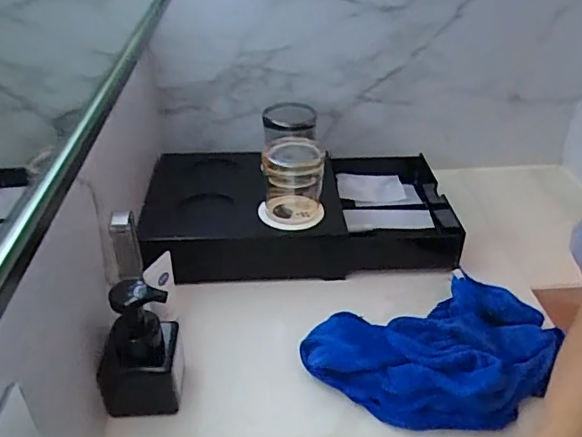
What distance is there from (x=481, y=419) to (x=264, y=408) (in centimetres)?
21.3

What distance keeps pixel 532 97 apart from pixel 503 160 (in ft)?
0.385

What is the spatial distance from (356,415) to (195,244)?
0.897 feet

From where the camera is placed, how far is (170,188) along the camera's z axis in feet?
2.418

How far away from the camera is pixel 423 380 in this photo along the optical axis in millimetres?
515

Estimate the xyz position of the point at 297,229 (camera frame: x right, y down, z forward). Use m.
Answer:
(0.008, 0.013, 0.665)

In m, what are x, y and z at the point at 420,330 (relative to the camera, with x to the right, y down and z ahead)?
(0.136, 0.118, 0.554)

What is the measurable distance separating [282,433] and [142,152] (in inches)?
19.71

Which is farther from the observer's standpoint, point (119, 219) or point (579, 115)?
point (579, 115)

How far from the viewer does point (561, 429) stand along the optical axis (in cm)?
33.5

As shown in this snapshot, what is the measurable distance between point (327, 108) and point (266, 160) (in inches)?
9.38

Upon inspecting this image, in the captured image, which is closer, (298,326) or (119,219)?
(119,219)

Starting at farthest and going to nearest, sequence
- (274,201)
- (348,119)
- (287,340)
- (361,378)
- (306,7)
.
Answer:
(348,119), (306,7), (274,201), (287,340), (361,378)

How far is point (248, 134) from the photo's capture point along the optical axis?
87.2cm

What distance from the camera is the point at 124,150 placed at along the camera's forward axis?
32.21 inches

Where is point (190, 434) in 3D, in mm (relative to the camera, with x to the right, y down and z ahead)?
(-96, 206, 503)

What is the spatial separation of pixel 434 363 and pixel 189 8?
1.877 feet

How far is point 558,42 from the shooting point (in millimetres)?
821

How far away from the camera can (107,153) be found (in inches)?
32.16

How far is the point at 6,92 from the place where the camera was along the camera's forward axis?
0.828 m

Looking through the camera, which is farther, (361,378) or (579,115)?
(579,115)

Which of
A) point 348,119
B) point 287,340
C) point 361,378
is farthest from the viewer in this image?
point 348,119

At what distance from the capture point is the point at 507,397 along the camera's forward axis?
51.1 centimetres
